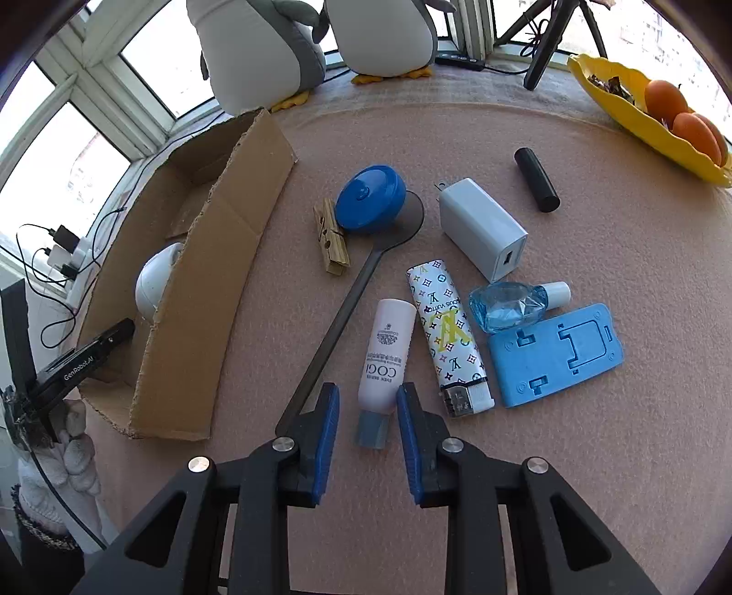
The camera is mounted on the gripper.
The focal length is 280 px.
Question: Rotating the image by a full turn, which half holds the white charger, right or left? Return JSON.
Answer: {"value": "right"}

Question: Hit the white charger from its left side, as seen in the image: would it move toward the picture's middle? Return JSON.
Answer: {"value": "no"}

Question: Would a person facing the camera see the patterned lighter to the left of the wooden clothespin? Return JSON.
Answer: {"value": "yes"}

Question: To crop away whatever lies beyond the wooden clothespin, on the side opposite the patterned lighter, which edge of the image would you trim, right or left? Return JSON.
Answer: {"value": "left"}

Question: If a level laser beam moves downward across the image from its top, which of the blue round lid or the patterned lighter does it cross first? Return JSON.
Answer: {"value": "the blue round lid"}

